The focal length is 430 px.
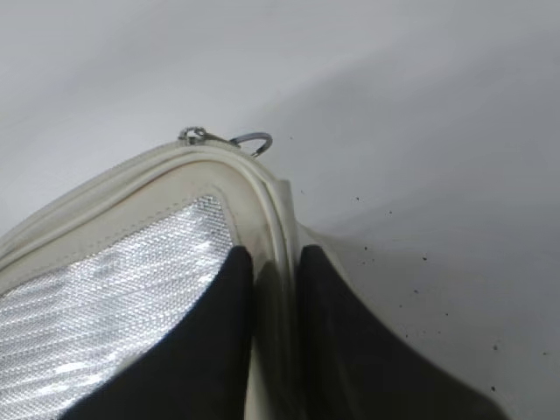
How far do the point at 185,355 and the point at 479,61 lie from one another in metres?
0.23

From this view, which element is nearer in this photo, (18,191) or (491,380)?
(491,380)

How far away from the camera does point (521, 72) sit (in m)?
0.23

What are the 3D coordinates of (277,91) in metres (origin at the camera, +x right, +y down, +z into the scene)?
(-0.003, -0.067, 0.281)

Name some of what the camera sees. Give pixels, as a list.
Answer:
- zipper track [268,201]

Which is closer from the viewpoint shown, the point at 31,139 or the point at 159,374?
the point at 159,374

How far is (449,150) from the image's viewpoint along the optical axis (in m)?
0.23

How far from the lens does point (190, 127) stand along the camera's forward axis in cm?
28.6

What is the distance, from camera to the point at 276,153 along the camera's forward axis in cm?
26.5

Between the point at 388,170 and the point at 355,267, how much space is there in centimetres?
5.7

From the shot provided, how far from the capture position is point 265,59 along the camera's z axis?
29.3cm

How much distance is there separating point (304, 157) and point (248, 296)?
0.17 metres

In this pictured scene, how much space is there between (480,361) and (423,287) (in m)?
0.04

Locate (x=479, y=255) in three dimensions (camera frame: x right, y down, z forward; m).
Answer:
(0.094, 0.029, 0.207)

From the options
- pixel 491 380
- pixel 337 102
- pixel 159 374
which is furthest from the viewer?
pixel 337 102

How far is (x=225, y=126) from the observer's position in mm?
285

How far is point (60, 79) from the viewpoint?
0.36 meters

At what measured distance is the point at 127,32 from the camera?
0.35 m
